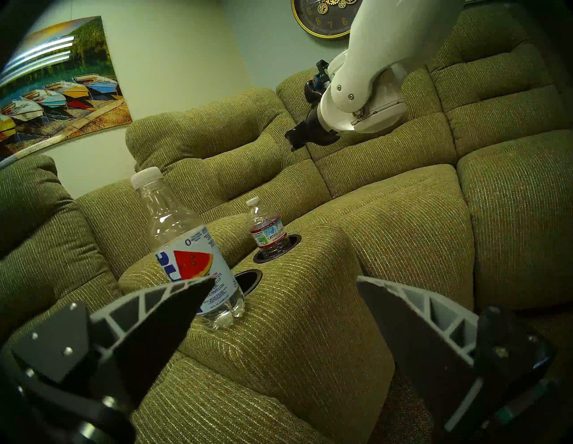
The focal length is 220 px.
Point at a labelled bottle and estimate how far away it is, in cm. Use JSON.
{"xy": [186, 250], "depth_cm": 22.9}
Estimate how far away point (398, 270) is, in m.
0.448
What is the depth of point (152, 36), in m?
1.137
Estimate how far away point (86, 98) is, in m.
0.855
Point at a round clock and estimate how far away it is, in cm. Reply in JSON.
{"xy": [327, 19], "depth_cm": 122.8}
